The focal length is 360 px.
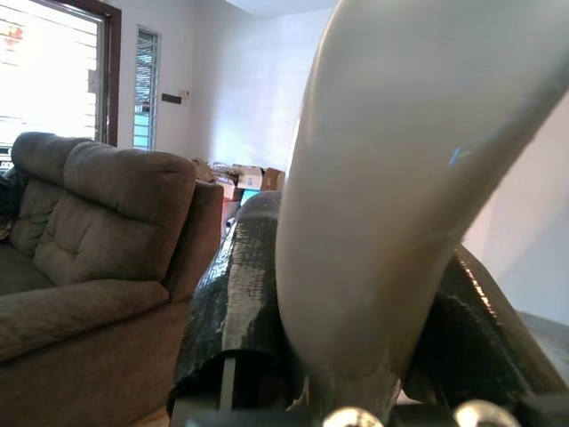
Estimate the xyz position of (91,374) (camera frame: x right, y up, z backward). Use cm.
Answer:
(-47.4, -40.6, -88.4)

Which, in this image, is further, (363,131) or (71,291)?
(71,291)

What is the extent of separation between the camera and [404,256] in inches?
2.67

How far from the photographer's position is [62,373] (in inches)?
32.99

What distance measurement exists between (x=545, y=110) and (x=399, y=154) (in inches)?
0.93

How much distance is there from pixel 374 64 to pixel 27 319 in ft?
3.247

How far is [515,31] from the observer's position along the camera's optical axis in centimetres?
5.6

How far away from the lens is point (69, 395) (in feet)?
2.823

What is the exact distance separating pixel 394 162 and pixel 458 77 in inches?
0.65

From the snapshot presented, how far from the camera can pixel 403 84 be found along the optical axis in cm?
6.1

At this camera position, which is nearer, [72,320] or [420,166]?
[420,166]

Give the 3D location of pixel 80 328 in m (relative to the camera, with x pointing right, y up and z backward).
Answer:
(-0.482, -0.284, -0.852)

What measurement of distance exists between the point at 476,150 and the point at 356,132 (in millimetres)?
20

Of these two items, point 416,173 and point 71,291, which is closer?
point 416,173

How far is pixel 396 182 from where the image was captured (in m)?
0.064

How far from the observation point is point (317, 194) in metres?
0.070

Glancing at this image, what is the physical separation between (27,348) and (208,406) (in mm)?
947

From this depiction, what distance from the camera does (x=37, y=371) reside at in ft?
2.641

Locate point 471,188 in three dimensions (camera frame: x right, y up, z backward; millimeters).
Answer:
(33, 4, -63)

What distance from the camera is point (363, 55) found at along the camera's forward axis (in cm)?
6.4
